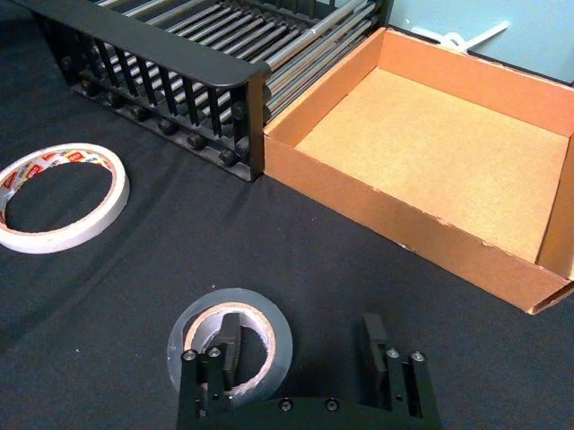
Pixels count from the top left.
Which is farther away in this picture, the surface at (356,76) or the surface at (491,392)? Answer in JSON.
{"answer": "surface at (356,76)"}
how much further is the surface at (479,114) than the surface at (416,367) from the cam
Answer in centimeters. Answer in JSON.
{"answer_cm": 17.7}
What's the distance from my viewpoint to the surface at (221,97) in centimeters? Answer in JSON.
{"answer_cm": 28.9}
What distance separates the surface at (160,287) from the camera in centimeters? Answer in JSON.
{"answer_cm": 20.9}
From this vantage point, how far off is the surface at (102,371) in centimeters? Answer in JSON.
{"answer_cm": 17.9}
Between the surface at (416,367) and the surface at (102,371), what's the distance in centimeters? Answer in JSON.
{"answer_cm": 15.3}
